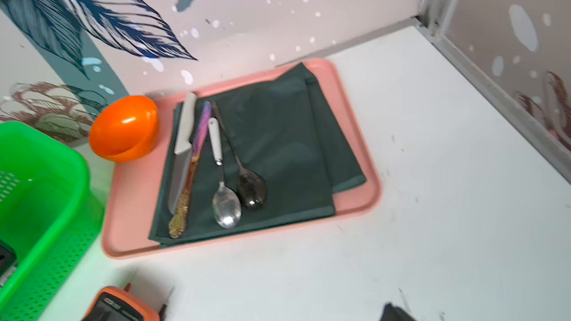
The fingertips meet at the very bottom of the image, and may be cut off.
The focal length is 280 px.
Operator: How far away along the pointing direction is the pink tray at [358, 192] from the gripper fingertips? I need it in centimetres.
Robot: 23.9 cm
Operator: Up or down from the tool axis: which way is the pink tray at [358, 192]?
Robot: down
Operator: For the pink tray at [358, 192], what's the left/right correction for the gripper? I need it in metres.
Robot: right by 0.141 m
